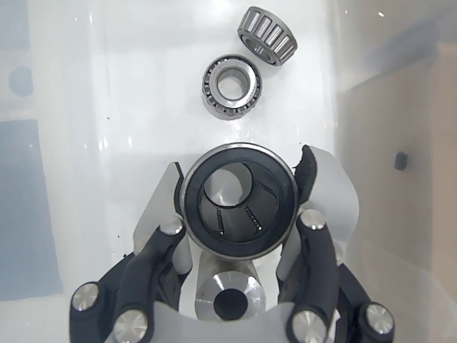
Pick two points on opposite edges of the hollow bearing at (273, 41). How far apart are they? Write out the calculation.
Physical size: about 3.5 cm
Endpoints: (243, 16), (290, 56)
Size in pixels = sqrt((290 - 243)^2 + (56 - 16)^2) = 62 px
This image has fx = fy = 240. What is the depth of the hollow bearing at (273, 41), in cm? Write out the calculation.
Depth = focal length * physical size / size in pixels = 240 * 3.5 / 62 = 13.5 cm
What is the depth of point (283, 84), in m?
0.16
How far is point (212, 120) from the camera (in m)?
0.16
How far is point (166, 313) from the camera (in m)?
0.06
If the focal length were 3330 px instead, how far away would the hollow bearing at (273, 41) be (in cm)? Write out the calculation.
Depth = focal length * physical size / size in pixels = 3330 * 3.5 / 62 = 188.0 cm
